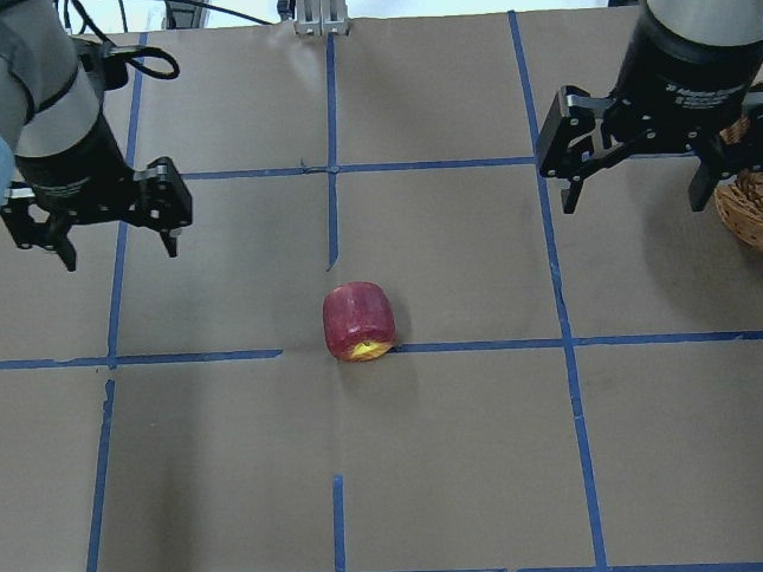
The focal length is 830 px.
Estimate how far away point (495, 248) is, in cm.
92.6
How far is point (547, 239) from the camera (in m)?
0.931
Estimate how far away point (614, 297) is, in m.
0.896
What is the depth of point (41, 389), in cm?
88.5
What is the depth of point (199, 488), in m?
0.829
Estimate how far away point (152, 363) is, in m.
0.893
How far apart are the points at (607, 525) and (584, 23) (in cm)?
64.4
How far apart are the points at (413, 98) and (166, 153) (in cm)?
31.1
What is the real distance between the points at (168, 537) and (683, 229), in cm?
64.8
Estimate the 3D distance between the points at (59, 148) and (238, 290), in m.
0.370
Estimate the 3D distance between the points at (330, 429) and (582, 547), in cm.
26.9
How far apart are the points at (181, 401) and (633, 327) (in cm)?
48.3
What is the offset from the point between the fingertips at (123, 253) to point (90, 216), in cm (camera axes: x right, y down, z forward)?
-1.1, -2.1, -6.6
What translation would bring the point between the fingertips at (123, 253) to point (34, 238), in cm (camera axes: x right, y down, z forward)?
-6.5, -0.7, -4.1
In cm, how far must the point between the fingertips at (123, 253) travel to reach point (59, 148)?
17.8
